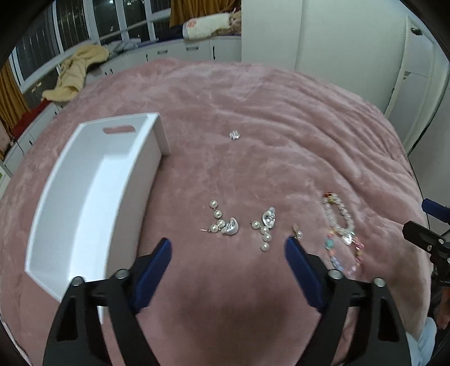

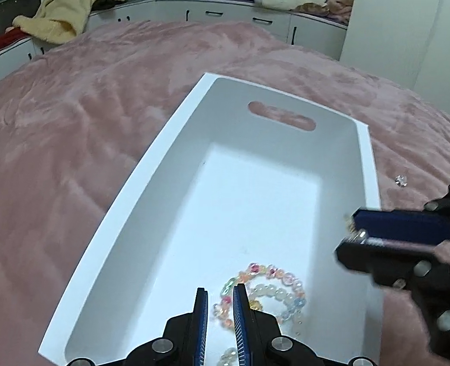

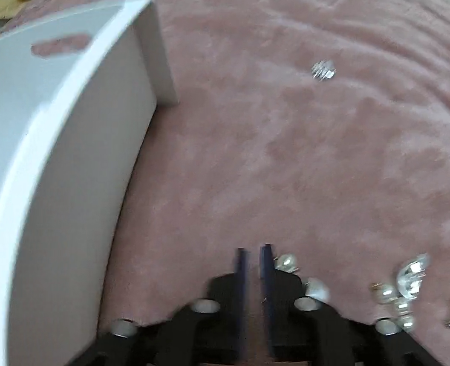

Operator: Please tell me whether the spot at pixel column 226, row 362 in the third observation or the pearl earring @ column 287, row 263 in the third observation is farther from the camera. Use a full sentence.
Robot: That would be the pearl earring @ column 287, row 263 in the third observation.
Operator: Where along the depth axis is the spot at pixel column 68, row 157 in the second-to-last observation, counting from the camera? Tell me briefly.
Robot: About 0.295 m.
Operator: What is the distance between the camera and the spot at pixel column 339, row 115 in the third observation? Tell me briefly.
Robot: It's about 0.181 m away.
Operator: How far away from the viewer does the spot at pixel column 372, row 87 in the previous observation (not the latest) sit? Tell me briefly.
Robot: About 0.582 m from the camera.
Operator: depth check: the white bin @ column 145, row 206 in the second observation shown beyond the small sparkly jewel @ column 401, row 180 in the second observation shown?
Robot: No.
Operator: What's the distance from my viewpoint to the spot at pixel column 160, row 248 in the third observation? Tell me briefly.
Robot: Approximately 0.153 m.
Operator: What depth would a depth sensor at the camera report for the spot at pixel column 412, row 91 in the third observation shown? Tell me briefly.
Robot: The depth is 0.185 m.
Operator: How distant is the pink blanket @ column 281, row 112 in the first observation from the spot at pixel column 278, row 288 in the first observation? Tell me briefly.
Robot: Straight line: 0.368 m.
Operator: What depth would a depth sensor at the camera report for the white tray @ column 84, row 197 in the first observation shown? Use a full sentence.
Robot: The camera is 0.256 m from the white tray @ column 84, row 197 in the first observation shown.
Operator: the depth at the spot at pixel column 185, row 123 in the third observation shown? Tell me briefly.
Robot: It's 0.196 m away.
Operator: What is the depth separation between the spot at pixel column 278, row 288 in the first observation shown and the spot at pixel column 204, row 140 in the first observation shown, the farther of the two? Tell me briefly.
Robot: Around 0.139 m deeper.
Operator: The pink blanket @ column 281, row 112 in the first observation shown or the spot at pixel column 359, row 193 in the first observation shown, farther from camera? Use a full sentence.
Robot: My answer is the pink blanket @ column 281, row 112 in the first observation shown.
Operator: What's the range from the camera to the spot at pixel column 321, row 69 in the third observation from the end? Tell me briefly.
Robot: It's roughly 0.859 m from the lens.
